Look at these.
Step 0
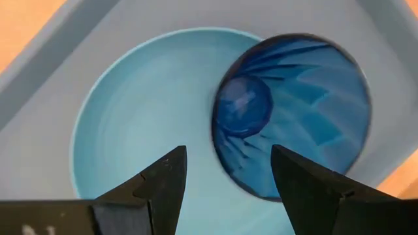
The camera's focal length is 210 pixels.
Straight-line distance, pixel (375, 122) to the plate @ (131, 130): 0.275 m.
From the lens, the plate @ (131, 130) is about 0.209 m away.
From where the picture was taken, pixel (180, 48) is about 0.187 m away.
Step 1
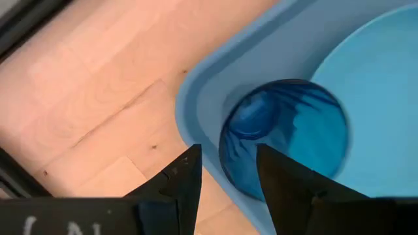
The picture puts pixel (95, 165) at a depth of 0.248 m.
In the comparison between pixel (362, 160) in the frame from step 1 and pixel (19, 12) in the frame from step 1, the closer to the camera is pixel (19, 12) in the frame from step 1.
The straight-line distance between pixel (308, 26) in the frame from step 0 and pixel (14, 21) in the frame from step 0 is 0.284 m.
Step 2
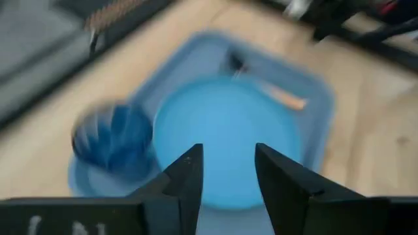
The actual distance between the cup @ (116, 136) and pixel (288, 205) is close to 0.219 m.
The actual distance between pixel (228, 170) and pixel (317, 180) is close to 0.278 m.
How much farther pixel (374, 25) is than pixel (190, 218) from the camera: 0.578 m.
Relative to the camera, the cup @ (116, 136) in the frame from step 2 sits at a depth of 0.243 m.
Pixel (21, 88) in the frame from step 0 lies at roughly 0.189 m from the camera.
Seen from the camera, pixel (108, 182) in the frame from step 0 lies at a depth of 0.208 m.
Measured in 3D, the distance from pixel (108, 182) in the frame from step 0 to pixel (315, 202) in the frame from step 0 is 0.198 m.
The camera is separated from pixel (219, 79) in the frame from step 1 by 0.229 m.
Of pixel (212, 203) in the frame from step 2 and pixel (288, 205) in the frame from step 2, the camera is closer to pixel (288, 205) in the frame from step 2.
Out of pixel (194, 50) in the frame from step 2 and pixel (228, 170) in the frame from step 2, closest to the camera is pixel (228, 170) in the frame from step 2.
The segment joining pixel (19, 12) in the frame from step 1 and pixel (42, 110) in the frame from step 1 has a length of 0.097 m.
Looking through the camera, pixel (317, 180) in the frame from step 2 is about 0.067 m away.
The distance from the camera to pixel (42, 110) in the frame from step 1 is 0.231 m.
